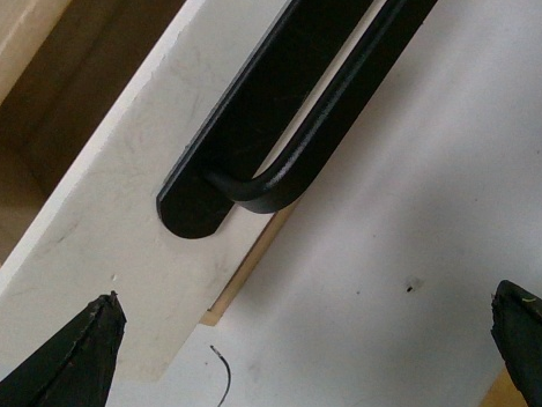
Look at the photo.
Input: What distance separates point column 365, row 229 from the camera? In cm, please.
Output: Approx. 28.8 cm
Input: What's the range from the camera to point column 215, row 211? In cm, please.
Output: Approx. 16.0 cm
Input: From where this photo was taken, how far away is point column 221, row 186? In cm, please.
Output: Approx. 14.2 cm
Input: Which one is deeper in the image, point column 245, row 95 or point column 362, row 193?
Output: Point column 362, row 193
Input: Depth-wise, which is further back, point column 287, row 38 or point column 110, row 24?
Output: Point column 110, row 24
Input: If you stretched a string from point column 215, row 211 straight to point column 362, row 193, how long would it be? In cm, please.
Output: Approx. 16.0 cm
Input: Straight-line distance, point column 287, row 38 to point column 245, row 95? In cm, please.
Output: Approx. 2.2 cm
